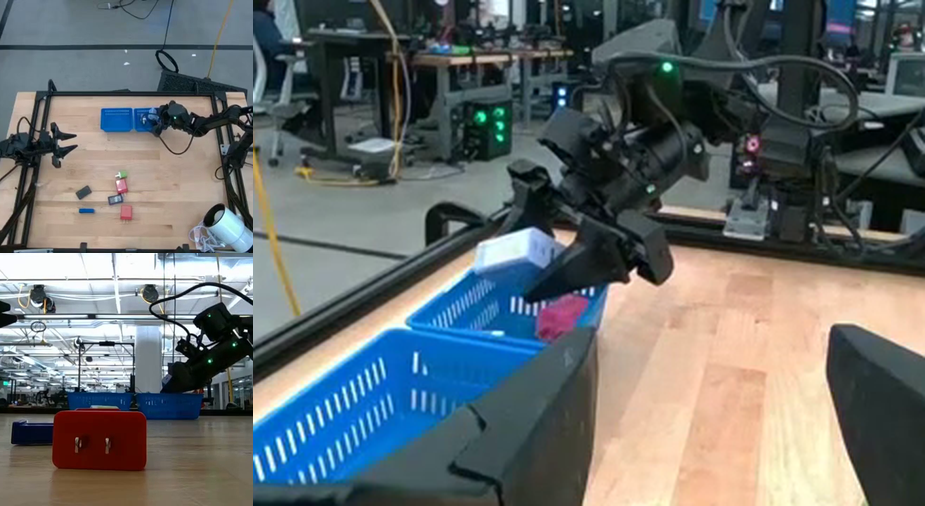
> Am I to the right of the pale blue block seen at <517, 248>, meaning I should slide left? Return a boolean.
true
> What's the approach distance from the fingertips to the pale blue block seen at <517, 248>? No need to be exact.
13 inches
